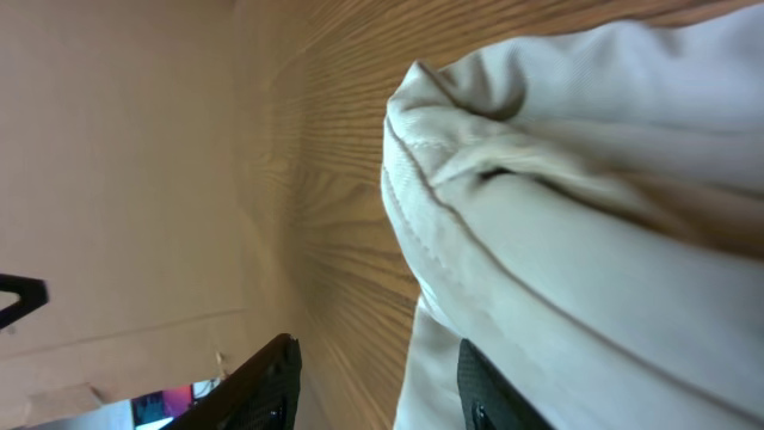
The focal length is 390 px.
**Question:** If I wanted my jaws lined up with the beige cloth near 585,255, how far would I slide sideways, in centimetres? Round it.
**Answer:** Measured left/right from the fingertips, the beige cloth near 585,255 sits 4 cm to the right.

